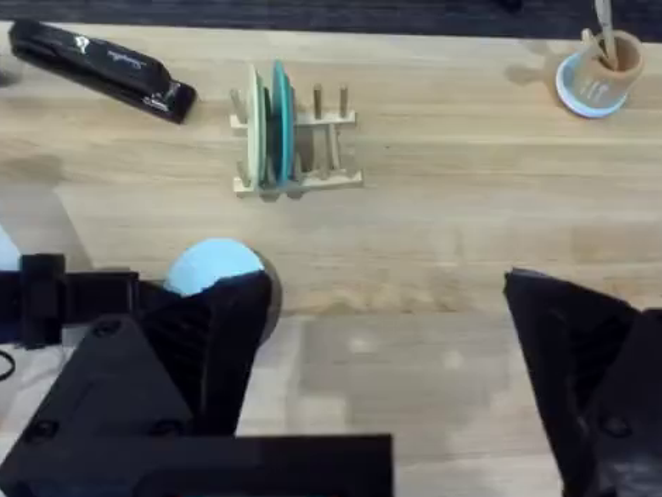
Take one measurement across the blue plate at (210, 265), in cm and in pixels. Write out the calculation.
Real size ≈ 8.1 cm
Edge pixels: (167, 278), (250, 249)
Size in the image = sqrt((250 - 167)^2 + (278 - 249)^2) = 88 px
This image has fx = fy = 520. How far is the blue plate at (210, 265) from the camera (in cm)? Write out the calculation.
Distance = focal length * real size / size in the image = 520 * 8.1 / 88 = 47.9 cm
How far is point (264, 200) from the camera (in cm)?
51.7
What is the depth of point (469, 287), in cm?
51.8
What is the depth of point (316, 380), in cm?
48.0
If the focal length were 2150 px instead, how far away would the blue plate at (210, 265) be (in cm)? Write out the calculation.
Distance = focal length * real size / size in the image = 2150 * 8.1 / 88 = 197.9 cm
